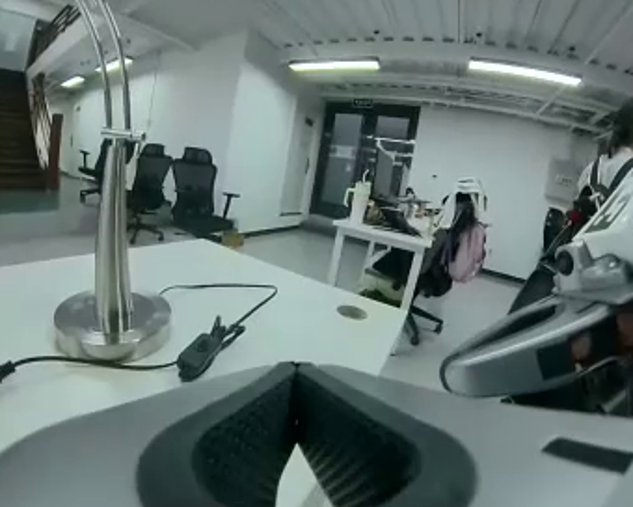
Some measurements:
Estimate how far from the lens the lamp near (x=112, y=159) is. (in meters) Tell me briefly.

About 0.24 m.

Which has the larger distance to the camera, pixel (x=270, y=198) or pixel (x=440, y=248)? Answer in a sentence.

Pixel (x=270, y=198) is the farther one.

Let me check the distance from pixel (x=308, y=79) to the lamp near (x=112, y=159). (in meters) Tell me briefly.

Estimated: 4.90 m.

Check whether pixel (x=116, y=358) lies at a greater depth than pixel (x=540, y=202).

no

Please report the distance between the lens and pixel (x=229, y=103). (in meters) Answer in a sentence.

The depth is 3.11 m.

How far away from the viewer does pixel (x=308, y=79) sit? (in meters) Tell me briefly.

4.23 m from the camera.

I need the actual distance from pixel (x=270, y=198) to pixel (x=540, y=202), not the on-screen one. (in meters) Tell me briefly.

Around 4.30 m, point to point.

